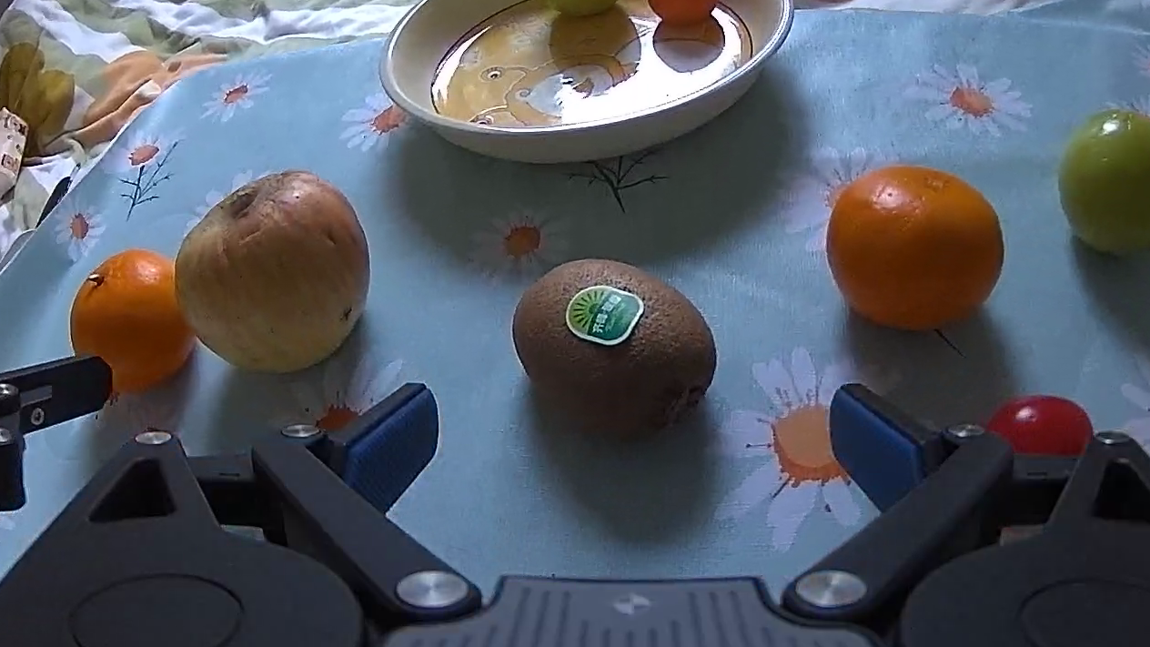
**Question:** Before grasping, the arm should get the wrinkled yellow apple at column 273, row 281 into the image centre. Should the camera yaw left or right?
**Answer:** left

**Question:** Ranking the objects by how close they appear to the image's bottom edge, closest first, does the red fruit at column 1042, row 420 rank above the large orange at column 132, row 318?
**Answer:** yes

**Question:** If someone said the large orange at column 132, row 318 is to the right of the kiwi at column 616, row 348 in this photo, would they be right?
**Answer:** no

**Question:** If you're looking at the wrinkled yellow apple at column 273, row 281 in the image and want to look at the kiwi at column 616, row 348 next, which way do you shift your gaze, left or right?
**Answer:** right

